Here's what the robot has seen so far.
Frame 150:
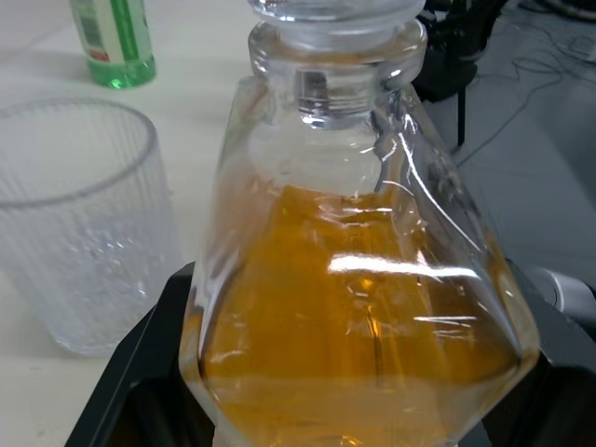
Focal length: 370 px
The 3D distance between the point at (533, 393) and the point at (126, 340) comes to 7.1 centimeters.
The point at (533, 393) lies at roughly 6.1 centimeters from the camera.
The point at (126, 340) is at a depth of 6.5 centimeters.
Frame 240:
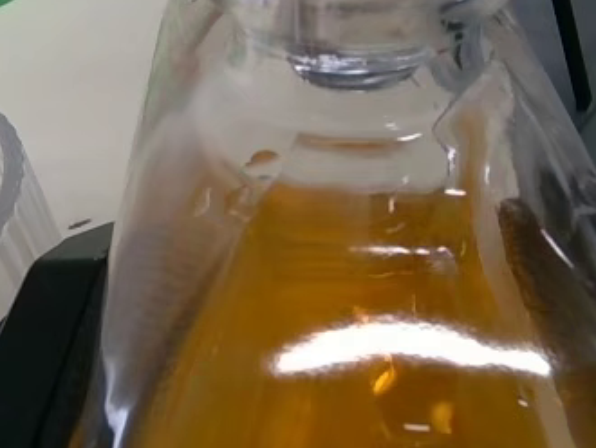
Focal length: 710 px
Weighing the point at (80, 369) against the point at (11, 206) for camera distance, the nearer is the point at (80, 369).
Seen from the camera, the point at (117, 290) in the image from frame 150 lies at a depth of 14.0 centimeters.
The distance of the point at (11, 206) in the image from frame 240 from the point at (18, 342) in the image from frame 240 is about 4.8 centimeters.
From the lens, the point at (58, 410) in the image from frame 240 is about 6.2 centimeters away.
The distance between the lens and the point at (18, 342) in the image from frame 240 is 6.6 centimeters.
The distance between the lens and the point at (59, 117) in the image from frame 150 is 14.8 centimeters.
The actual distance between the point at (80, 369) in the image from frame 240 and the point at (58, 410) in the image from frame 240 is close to 0.4 centimeters.
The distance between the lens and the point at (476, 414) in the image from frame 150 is 6.5 centimeters.
